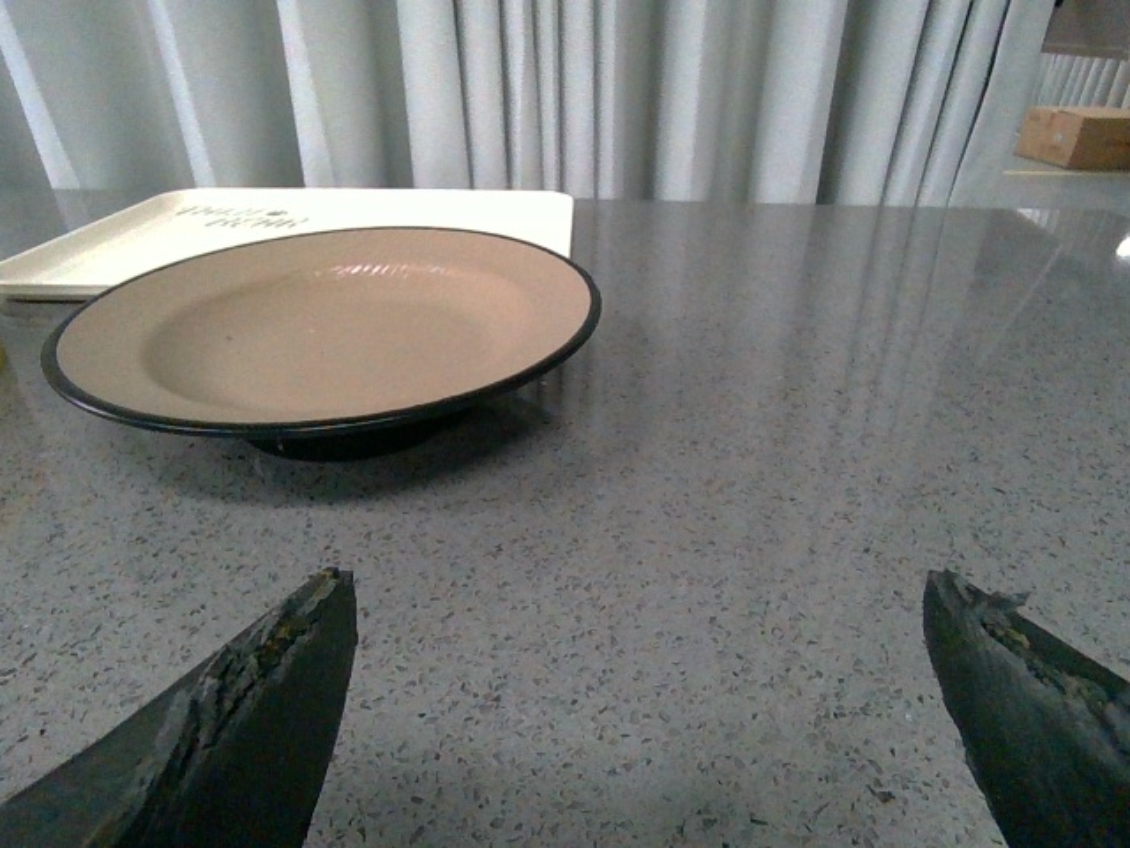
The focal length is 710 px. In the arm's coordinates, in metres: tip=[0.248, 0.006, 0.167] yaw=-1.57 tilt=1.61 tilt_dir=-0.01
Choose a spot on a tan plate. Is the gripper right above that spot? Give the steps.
Tan plate: pixel (336, 329)
Going straight down, the gripper lands: below the image
Offset right in the image ≈ -0.123 m
Offset up in the image ≈ 0.256 m
Image right, in the arm's axes = (cos(yaw), sin(yaw)) = (cos(-1.57), sin(-1.57)) = (0.001, -1.000)
Image up, in the arm's axes = (-sin(yaw), cos(yaw)) = (1.000, 0.001)
Move = offset right × image right + offset up × image up = -0.123 × (0.001, -1.000) + 0.256 × (1.000, 0.001) = (0.256, 0.123) m
New position = tip + move = (0.248, 0.006) + (0.256, 0.123) = (0.504, 0.129) m
Length of the move = √(0.256² + 0.123²) = 0.284 m
Lined up (within 0.02 m)? 0.284 ≥ 0.02, so no
